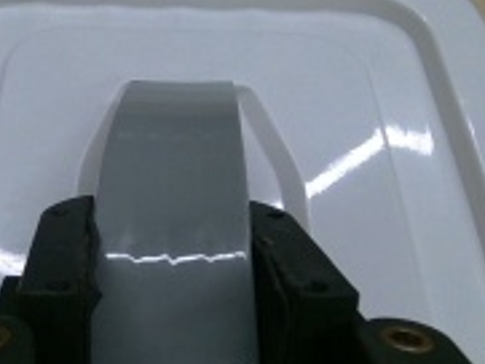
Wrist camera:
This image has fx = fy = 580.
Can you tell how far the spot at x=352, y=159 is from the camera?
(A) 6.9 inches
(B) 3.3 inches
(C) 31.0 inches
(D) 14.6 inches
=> (A)
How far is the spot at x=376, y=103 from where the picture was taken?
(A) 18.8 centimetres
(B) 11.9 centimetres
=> (A)
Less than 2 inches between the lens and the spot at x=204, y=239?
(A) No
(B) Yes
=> (A)
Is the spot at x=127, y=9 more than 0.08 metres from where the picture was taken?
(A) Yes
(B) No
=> (A)
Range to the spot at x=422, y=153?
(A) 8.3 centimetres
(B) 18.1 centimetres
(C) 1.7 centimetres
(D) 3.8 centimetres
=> (B)
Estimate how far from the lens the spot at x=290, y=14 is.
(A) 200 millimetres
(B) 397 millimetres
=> (A)
